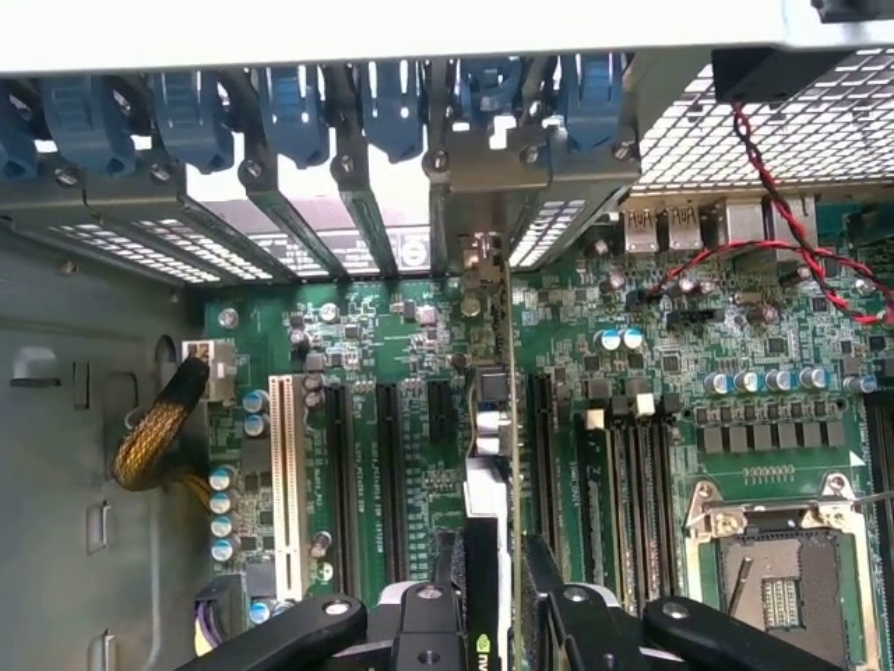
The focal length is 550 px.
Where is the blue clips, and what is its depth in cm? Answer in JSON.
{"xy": [295, 111], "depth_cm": 10.8}
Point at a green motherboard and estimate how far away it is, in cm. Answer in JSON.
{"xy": [669, 348], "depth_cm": 23.1}
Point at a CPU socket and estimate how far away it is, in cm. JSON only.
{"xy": [777, 573], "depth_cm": 22.4}
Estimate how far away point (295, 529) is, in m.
0.21
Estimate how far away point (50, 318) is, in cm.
14.7
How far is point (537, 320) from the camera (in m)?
0.23
